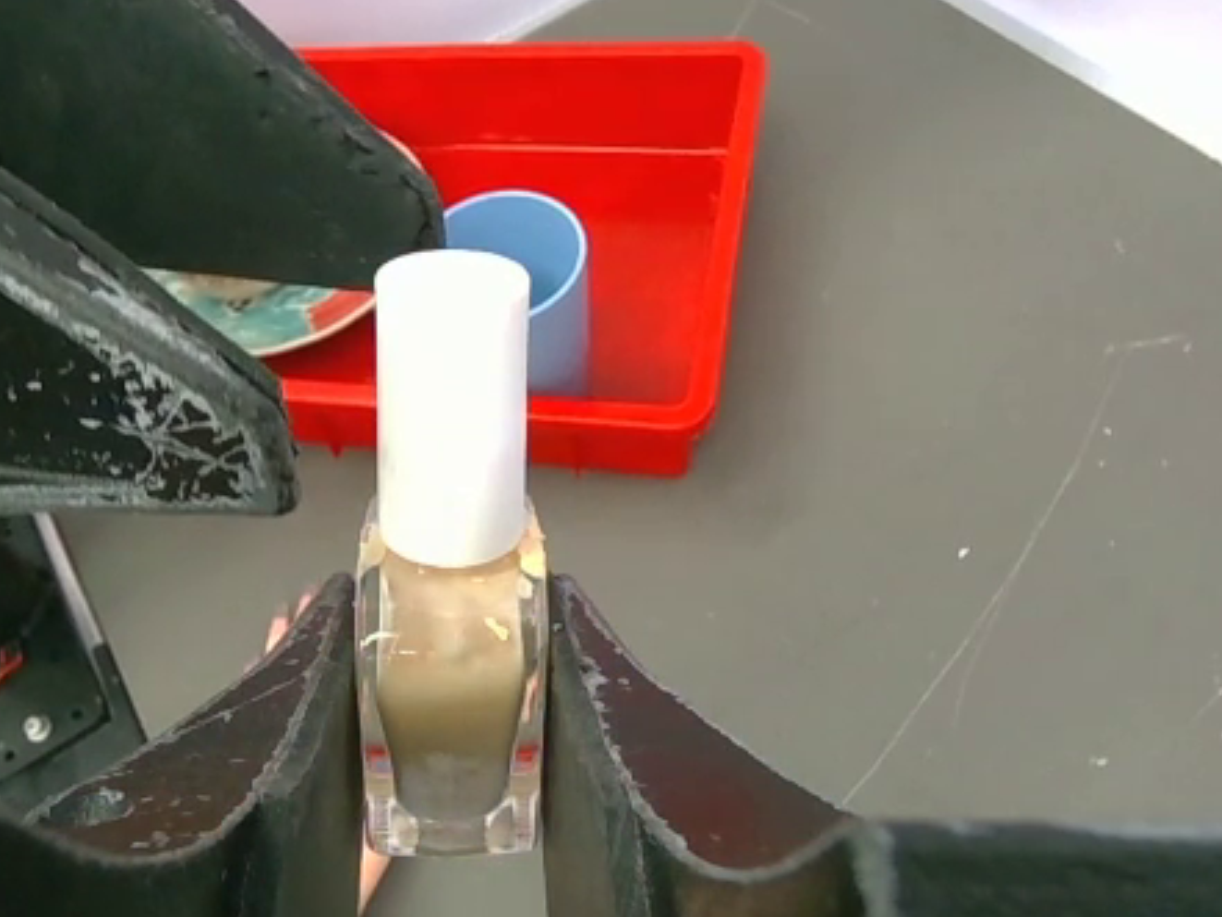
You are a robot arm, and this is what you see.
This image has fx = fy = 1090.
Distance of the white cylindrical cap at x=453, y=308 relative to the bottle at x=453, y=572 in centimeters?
They're about 2.8 cm apart.
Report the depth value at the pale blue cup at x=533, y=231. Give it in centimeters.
That's 56.1 cm.
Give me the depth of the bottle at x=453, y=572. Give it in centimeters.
Roughly 11.4 cm from the viewpoint.
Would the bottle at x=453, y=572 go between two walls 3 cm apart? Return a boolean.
true
